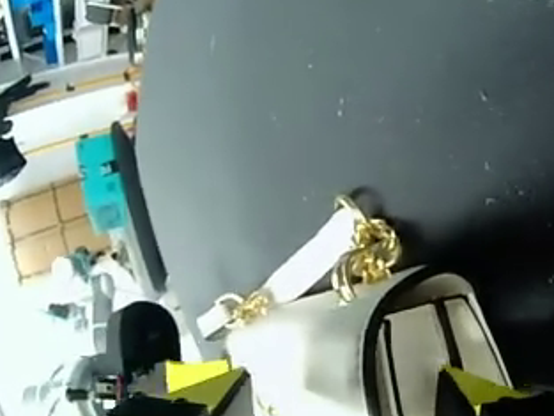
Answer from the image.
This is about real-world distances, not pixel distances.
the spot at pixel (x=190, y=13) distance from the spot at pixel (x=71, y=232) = 3.165 m
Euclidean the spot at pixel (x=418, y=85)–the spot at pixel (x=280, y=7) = 0.095 m
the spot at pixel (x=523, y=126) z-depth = 0.081 m
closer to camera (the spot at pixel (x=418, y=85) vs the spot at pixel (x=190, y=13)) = the spot at pixel (x=418, y=85)
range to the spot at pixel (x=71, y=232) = 2.918 m
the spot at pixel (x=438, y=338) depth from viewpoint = 0.098 m
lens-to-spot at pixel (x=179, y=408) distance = 0.077 m
